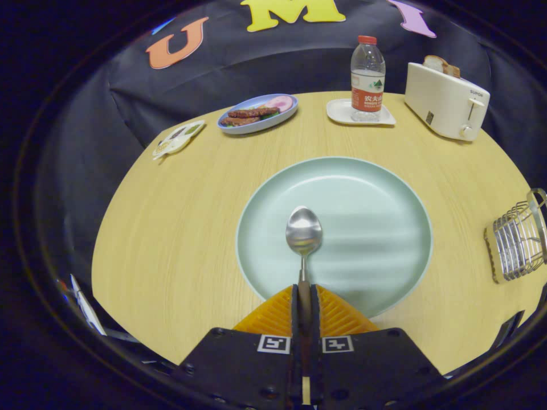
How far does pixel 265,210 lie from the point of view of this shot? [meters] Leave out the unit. 0.224
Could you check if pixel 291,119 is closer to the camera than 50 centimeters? yep
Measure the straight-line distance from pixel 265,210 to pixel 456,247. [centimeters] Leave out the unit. 24.7
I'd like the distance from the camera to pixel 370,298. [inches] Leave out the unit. 5.2
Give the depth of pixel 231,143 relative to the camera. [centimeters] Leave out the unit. 37.4
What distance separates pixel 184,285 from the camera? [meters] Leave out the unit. 0.202
